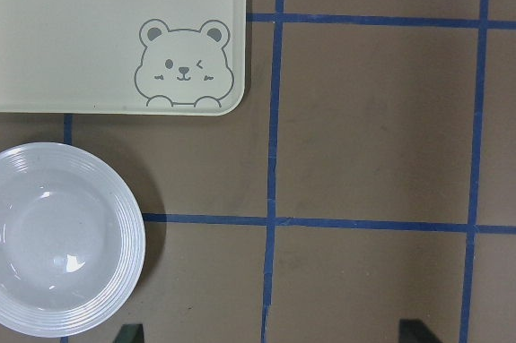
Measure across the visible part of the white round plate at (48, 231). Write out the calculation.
Real span ≈ 22.4 cm
Endpoints: (48, 142), (48, 337)
Apparent span = 337 − 142 = 195 px
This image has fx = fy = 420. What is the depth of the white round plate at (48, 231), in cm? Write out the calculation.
Distance from the camera = focal length × real span ÷ apparent span = 420 × 22.4 ÷ 195 = 48.2 cm
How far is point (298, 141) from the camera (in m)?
0.49
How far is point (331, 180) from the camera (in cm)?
49.6
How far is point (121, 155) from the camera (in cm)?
49.7
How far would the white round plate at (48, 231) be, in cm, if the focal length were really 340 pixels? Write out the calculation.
Distance from the camera = focal length × real span ÷ apparent span = 340 × 22.4 ÷ 195 = 39.1 cm
